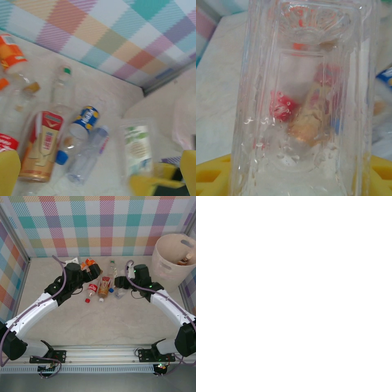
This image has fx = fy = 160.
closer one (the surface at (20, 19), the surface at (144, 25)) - the surface at (20, 19)
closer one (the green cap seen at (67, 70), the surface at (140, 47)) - the green cap seen at (67, 70)
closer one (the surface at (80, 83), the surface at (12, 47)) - the surface at (12, 47)
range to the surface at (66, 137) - 41.0cm
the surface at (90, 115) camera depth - 43.9cm
